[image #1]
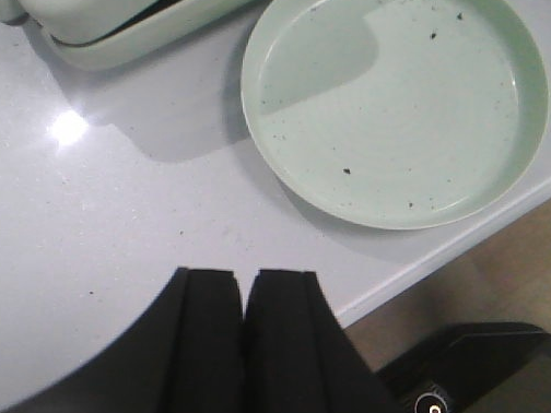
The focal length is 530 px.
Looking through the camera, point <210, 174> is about 335 mm away.
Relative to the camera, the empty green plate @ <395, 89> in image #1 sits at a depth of 345 mm.
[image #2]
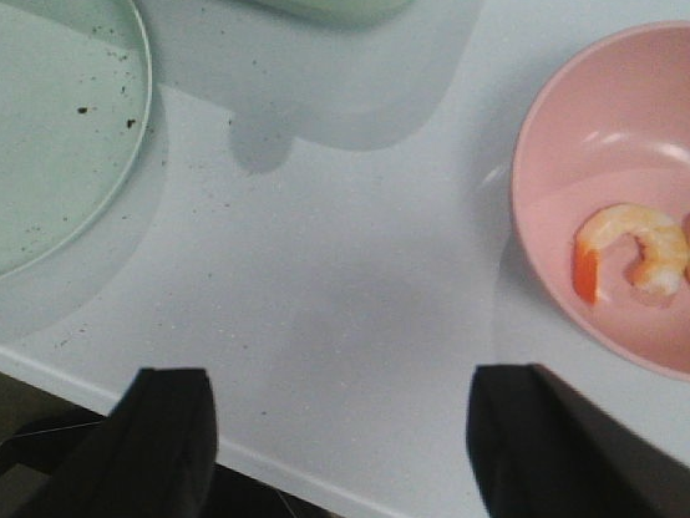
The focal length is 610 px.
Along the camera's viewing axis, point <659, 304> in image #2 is 266 mm out.
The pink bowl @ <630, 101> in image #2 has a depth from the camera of 267 mm.
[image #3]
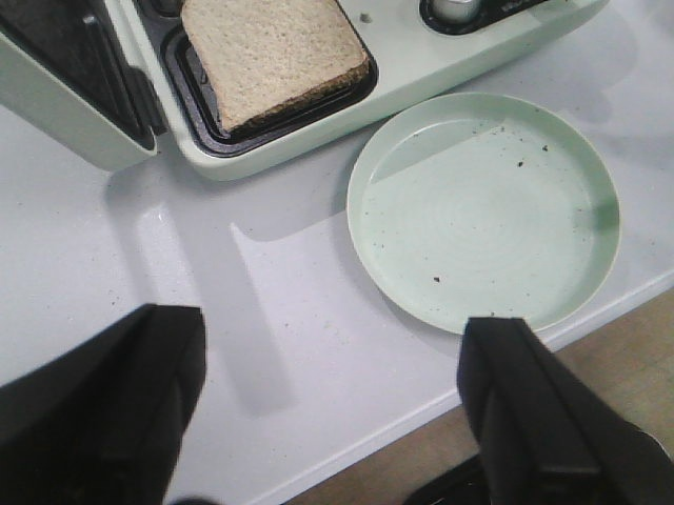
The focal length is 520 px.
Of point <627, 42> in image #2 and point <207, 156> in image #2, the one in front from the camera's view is point <627, 42> in image #2.
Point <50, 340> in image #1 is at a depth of 307 mm.
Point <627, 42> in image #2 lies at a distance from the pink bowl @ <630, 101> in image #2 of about 35 mm.
